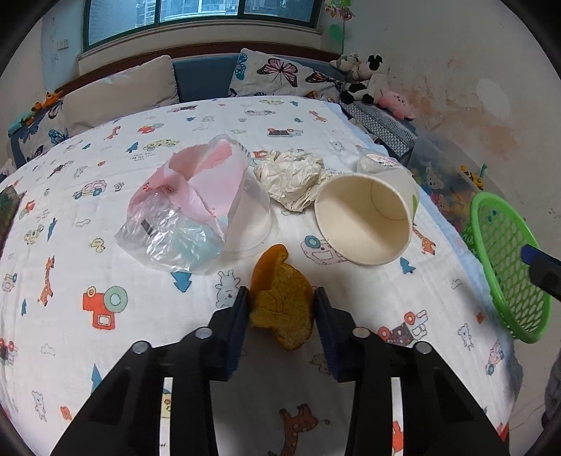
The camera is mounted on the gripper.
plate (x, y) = no plate in this image
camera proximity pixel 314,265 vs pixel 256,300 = pixel 256,300
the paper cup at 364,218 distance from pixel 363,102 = 1.13 meters
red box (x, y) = no red box in view
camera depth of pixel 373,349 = 0.07 meters
